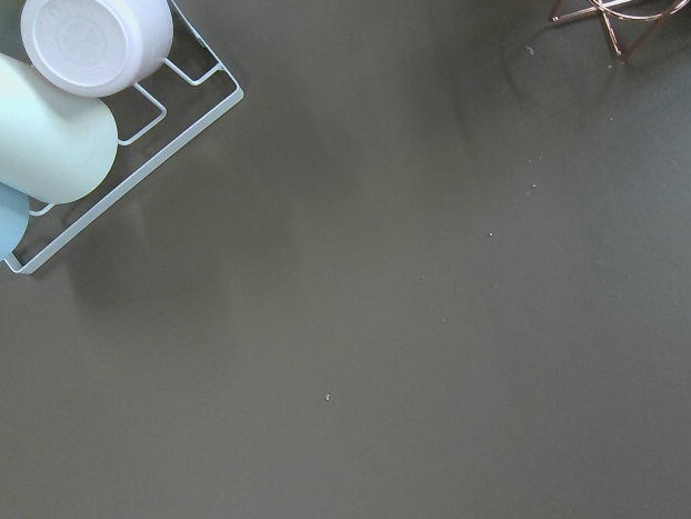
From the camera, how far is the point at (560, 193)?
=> approximately 0.385 m
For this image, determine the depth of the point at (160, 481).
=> approximately 0.386 m
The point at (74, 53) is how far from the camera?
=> approximately 0.260 m
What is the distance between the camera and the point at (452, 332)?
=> approximately 0.381 m
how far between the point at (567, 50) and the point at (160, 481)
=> approximately 0.450 m
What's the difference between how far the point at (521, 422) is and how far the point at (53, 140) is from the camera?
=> approximately 0.086 m
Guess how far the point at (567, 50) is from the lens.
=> approximately 0.395 m
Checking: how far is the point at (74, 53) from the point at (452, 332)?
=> approximately 0.293 m
